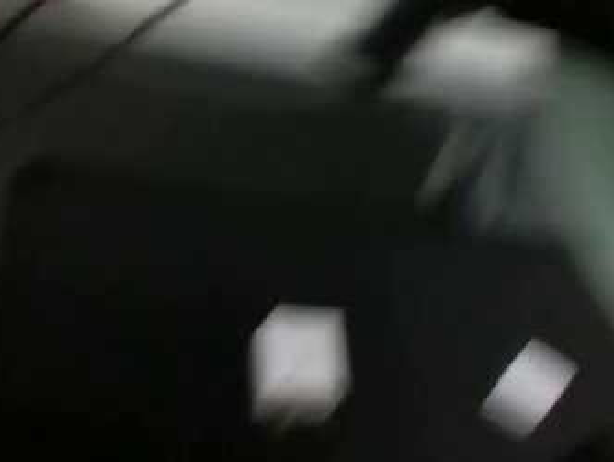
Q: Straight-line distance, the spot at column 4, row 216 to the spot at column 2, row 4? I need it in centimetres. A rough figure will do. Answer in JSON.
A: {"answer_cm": 17}
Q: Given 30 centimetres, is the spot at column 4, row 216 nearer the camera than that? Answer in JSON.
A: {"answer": false}
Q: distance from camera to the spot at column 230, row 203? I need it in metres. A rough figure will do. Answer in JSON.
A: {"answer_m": 0.76}
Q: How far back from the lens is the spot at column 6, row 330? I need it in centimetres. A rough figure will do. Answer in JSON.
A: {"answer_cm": 66}
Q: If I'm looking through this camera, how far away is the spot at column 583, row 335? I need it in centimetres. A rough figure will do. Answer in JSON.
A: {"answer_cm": 78}
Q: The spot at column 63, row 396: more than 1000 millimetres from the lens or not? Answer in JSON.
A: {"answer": false}
